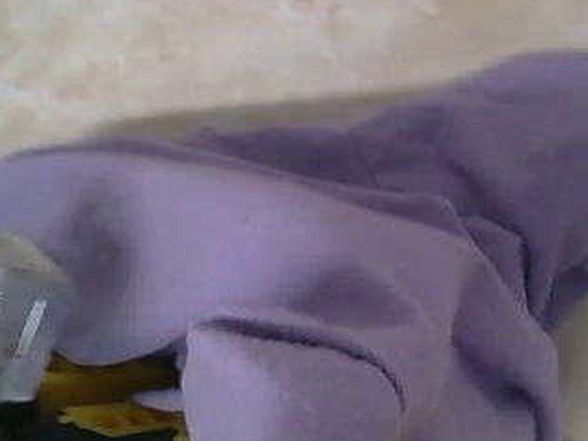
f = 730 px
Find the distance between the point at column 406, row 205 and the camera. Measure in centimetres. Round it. About 26 cm.
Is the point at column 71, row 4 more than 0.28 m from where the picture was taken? yes
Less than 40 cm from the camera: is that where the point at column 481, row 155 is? yes
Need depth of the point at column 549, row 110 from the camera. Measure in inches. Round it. It's 11 in away.
